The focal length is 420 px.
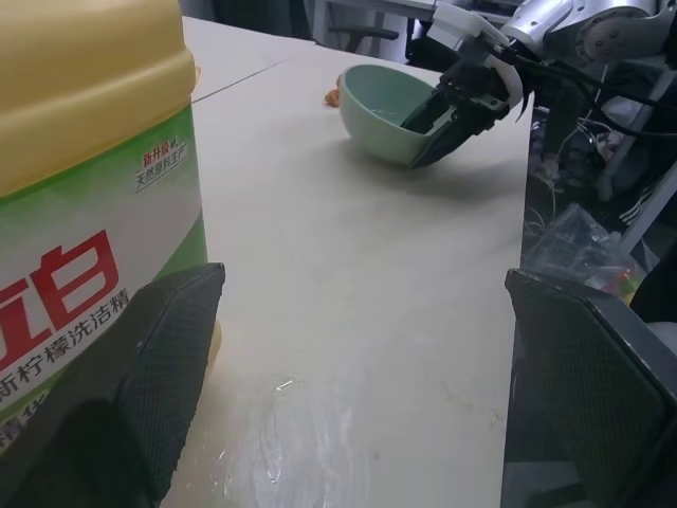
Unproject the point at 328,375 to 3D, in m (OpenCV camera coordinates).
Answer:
(-0.005, 0.065, 0.227)

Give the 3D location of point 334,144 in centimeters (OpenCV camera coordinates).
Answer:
(-0.4, -11.7, 43.9)

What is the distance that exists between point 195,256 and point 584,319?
0.404 feet

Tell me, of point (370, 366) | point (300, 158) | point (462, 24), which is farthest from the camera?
point (300, 158)

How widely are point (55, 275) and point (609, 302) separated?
11.2 cm

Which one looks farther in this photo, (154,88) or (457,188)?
(457,188)

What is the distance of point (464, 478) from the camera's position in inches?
7.62

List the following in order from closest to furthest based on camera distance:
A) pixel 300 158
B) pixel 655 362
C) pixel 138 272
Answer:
pixel 655 362, pixel 138 272, pixel 300 158

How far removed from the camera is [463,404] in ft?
0.730

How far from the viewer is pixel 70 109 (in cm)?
8.2

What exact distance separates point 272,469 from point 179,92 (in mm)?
160

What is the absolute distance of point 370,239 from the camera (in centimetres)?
32.1

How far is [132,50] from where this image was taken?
0.307 feet

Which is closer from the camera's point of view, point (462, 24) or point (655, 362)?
point (655, 362)

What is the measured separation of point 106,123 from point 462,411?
0.678 feet

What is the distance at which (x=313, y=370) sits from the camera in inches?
8.97

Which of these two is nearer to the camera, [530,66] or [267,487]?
[267,487]

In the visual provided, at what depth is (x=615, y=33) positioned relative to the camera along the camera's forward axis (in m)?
0.322

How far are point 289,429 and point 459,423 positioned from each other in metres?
0.087

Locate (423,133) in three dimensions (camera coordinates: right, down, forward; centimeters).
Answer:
(8.3, -11.8, 40.5)

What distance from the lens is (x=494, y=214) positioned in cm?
36.6

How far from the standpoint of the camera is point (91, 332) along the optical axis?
0.353 ft
